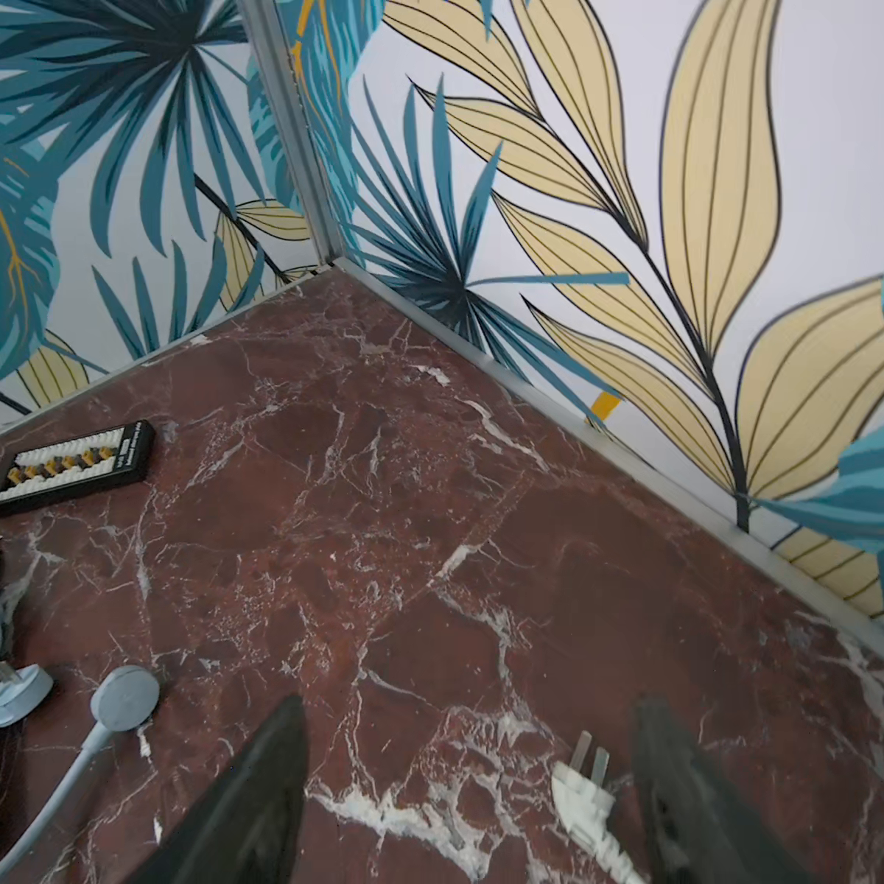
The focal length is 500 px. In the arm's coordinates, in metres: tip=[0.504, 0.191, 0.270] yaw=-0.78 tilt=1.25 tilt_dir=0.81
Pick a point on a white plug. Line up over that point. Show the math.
White plug: at (583, 802)
Spot straight below the gripper: (502, 878)
Gap right in the image ≈ 0.048 m
Gap up in the image ≈ 0.032 m
Image right, in the arm's axes = (cos(yaw), sin(yaw)) = (cos(-0.78), sin(-0.78)) = (0.711, -0.703)
Image up, in the arm's axes = (-sin(yaw), cos(yaw)) = (0.703, 0.711)
Move = gap right × image right + gap up × image up = 0.048 × (0.711, -0.703) + 0.032 × (0.703, 0.711) = (0.057, -0.011) m
Goal = tip + move = (0.504, 0.191) + (0.057, -0.011) = (0.561, 0.180) m
Length of the move = √(0.057² + (-0.011)²) = 0.058 m
Lined up to begin with (within 0.02 m)? 0.058 ≥ 0.02, so no
